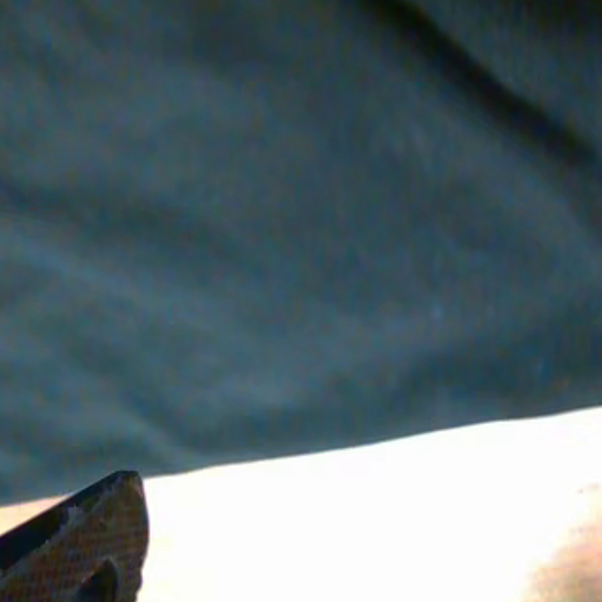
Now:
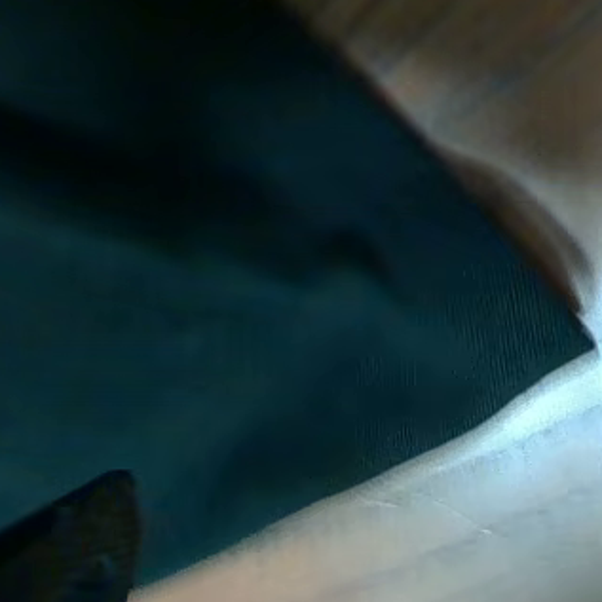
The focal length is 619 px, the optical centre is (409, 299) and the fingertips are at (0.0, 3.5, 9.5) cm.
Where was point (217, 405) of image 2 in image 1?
[454, 314]
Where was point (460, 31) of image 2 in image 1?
out of view
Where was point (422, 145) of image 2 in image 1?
out of view
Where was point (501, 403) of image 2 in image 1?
out of view
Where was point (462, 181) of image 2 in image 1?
out of view
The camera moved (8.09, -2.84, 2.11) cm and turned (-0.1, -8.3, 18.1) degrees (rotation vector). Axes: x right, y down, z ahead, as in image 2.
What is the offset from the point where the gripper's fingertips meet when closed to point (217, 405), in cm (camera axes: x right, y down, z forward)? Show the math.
In image 1: (454, 314)
Lens distortion: small
With the camera's turn undone = (454, 314) rotated by (0.1, 8.3, -18.1) degrees = (547, 284)
Parallax in x = 547 - 217 = 330 px
Pixels from centre = 547 - 409 = 138 px
Depth = (focal length * move right - pixels from centre * move ahead) / parallax = (619 * 8.09 - 138 * 2.11) / 330 = (5007.71 - 291.18) / 330 = 4716.53 / 330 = 14.3 cm
Right of the camera = (x - centre x) * depth / focal length = (217 - 409) * 14.3 / 619 = -4.4 cm
Down from the camera = (y - centre y) * depth / focal length = (405 - 299) * 14.3 / 619 = 2.4 cm
Offset = (right, down, depth) - fingertips = (-4.4, 2.4, 14.3) - (0.0, 3.5, 9.5) = (-4.4, -1.1, 4.8) cm
Between the fingers? no
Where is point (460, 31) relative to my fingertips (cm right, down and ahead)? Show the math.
In image 1: out of view, so can't triangulate
Depth ≈ 10.7 cm
Right of the camera = (x - centre x) * depth / focal length = (460 - 409) * 10.7 / 619 = 0.9 cm
Down from the camera = (y - centre y) * depth / focal length = (31 - 299) * 10.7 / 619 = -4.6 cm
Offset = (right, down, depth) - fingertips = (0.9, -4.6, 10.7) - (0.0, 3.5, 9.5) = (0.9, -8.1, 1.2) cm
Between the fingers? no
